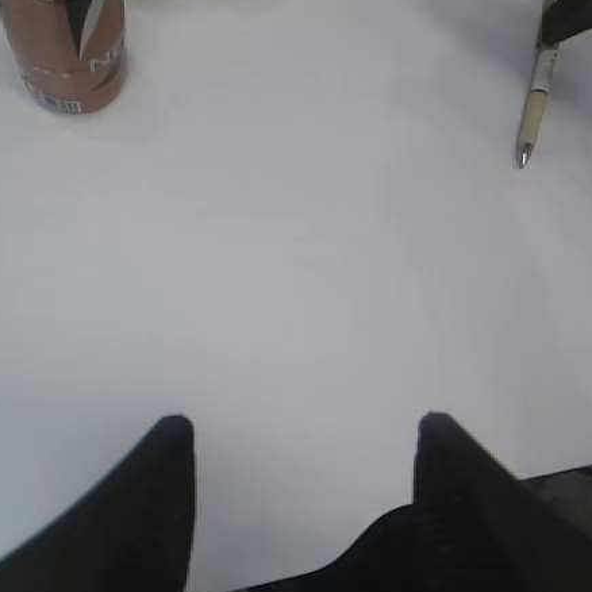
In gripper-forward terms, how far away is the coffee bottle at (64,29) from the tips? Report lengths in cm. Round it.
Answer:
22
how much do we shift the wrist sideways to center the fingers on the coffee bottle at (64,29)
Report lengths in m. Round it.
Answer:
left 0.11
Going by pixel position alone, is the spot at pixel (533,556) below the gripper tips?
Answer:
yes
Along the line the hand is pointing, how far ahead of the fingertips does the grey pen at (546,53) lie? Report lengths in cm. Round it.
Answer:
39
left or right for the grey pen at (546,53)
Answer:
right
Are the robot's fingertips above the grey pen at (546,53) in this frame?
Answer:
no
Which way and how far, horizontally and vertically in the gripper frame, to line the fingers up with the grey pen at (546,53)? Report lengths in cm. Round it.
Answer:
right 17, up 6
